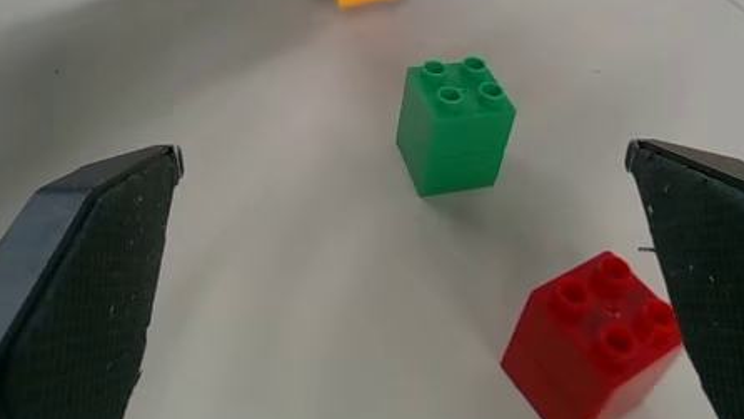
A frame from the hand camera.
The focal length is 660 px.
1. Do you know how wide the red cube near (x=596, y=339) is, in mm?
45
2. Do you know how wide the green cube near (x=456, y=122) is, in mm?
44
3. i need the depth for the green cube near (x=456, y=122)
I need it in mm.
224
4. depth of the red cube near (x=596, y=339)
I need it in mm.
160
